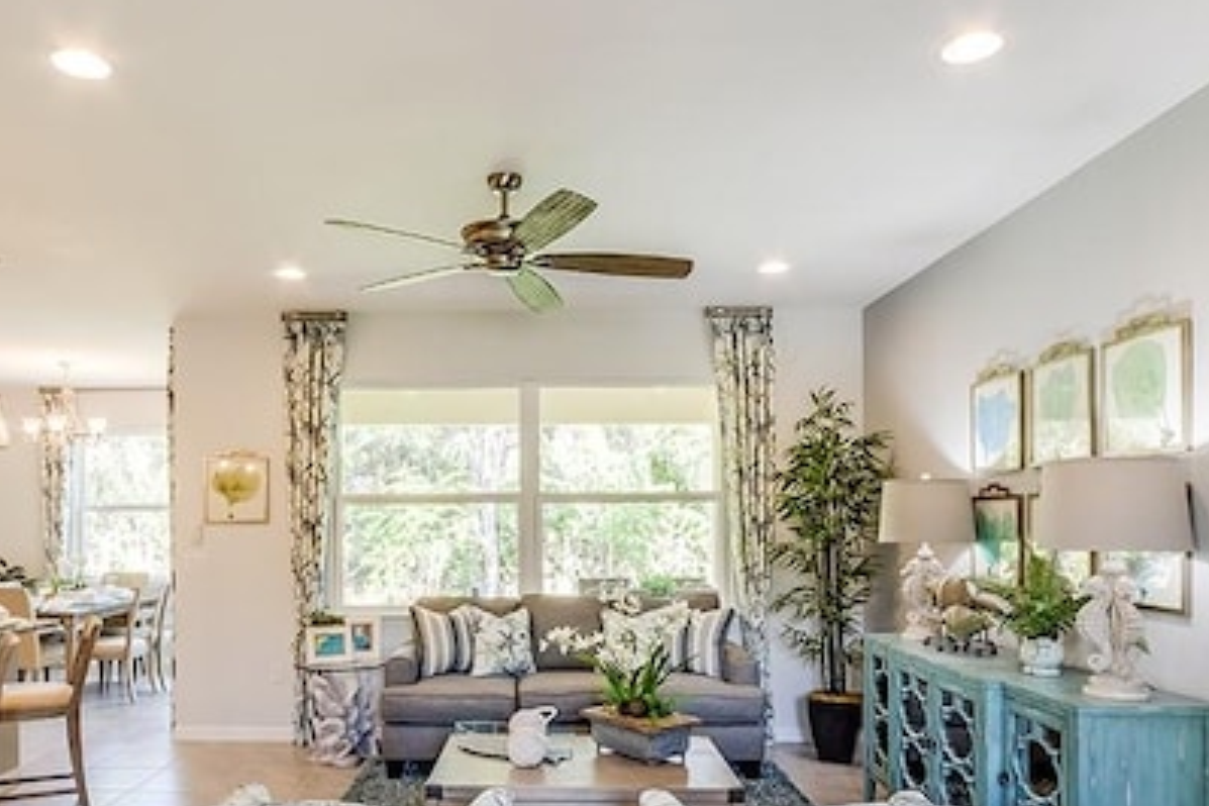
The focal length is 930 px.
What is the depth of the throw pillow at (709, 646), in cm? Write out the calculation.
Endpoints: (723, 606), (708, 676)
Actual span ≈ 40.4 cm
Span in the image = √((723 - 708)² + (676 - 606)²) = 72 px
Distance from the camera = focal length · actual span / span in the image = 930 · 40.4 / 72 = 521.8 cm
